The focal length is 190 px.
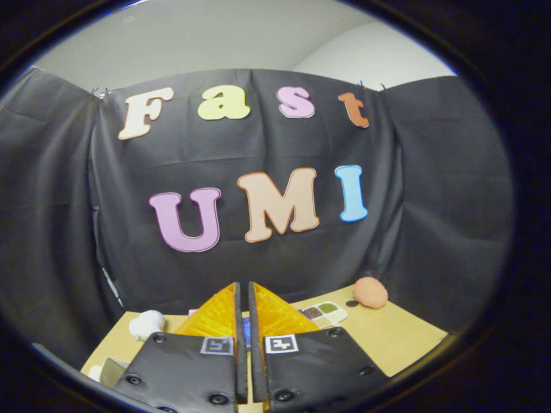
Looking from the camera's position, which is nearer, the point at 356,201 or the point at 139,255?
the point at 139,255

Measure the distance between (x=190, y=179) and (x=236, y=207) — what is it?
247 millimetres

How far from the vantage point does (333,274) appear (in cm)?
96.3

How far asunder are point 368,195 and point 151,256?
1.219m

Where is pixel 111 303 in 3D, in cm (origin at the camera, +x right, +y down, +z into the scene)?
(-80.7, 57.1, 54.6)

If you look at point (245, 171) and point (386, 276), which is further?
point (386, 276)

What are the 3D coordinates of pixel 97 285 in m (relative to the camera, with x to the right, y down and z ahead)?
(-0.814, 0.429, 0.498)

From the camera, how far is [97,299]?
45.9 cm

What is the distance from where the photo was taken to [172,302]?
74.7 cm

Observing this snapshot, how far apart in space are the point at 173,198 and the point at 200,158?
241 millimetres

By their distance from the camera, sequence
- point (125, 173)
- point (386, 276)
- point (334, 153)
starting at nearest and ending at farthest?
point (125, 173) → point (334, 153) → point (386, 276)

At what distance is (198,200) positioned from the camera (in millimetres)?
764

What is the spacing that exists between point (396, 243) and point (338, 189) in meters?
0.651

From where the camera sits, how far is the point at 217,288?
822mm

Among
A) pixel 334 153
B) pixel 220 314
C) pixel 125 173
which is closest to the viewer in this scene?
pixel 220 314

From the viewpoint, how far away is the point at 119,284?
0.634 m

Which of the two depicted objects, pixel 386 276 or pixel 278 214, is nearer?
pixel 278 214

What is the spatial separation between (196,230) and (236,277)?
1.069 ft

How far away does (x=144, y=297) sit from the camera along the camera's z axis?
69.2cm

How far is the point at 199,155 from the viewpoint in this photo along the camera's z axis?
0.753m

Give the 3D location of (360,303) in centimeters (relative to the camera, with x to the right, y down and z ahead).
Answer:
(42.4, 51.0, 71.5)

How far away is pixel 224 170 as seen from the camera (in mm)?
786

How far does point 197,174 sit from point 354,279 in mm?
1081
